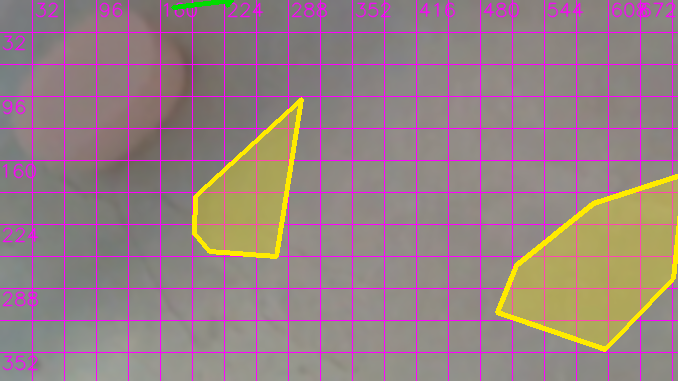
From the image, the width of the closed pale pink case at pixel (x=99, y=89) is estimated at 6 cm.
